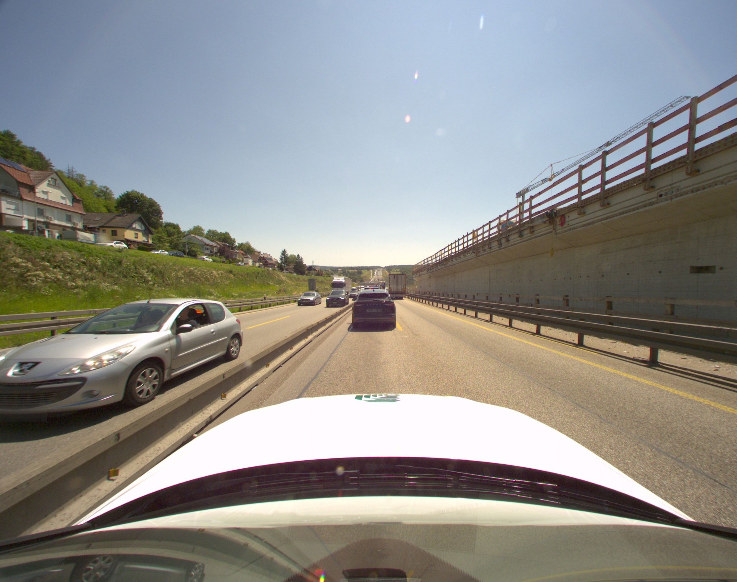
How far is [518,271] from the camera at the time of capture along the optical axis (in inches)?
721

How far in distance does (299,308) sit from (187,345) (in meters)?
20.9

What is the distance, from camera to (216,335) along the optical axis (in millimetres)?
5524

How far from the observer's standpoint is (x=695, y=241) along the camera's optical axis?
807 cm

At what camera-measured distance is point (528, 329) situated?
415 inches

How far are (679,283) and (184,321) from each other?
1383 cm

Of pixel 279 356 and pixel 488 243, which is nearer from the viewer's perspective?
pixel 279 356

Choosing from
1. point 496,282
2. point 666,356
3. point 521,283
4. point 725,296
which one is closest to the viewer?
point 666,356

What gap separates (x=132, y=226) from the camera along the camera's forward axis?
2494 inches

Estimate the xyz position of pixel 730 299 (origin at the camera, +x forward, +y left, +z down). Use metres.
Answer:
(7.22, -9.36, 0.26)

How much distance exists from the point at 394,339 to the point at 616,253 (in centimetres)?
943

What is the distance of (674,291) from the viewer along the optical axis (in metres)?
8.59

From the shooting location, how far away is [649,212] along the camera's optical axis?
8.55 meters

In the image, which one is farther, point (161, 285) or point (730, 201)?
point (161, 285)

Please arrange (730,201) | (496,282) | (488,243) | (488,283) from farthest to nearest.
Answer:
(488,283) → (496,282) → (488,243) → (730,201)

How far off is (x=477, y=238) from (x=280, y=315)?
636 inches

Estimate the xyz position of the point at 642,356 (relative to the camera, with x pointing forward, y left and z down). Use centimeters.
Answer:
(600, -586, 145)

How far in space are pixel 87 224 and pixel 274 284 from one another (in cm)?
4008

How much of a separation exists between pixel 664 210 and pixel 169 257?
190ft

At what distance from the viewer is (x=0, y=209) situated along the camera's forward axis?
3858 cm

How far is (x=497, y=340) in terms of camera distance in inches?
325

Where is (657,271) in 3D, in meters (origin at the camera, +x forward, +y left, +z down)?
(9.12, -9.40, -0.58)

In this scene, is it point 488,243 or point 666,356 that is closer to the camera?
point 666,356
